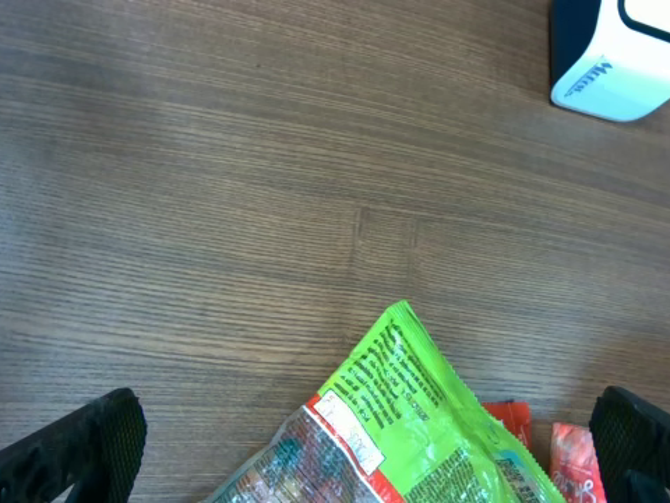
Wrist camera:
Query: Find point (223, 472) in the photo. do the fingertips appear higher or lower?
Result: higher
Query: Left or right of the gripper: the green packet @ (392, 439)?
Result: right
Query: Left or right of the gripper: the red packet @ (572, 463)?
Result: right
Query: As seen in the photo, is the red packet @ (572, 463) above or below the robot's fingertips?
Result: below
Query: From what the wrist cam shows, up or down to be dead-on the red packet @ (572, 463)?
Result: down
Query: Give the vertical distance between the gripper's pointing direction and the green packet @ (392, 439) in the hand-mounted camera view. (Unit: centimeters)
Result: down: 11.1 cm
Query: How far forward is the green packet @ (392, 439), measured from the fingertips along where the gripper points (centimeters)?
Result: 9.2 cm
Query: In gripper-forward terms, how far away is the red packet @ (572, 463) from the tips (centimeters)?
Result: 10.9 cm
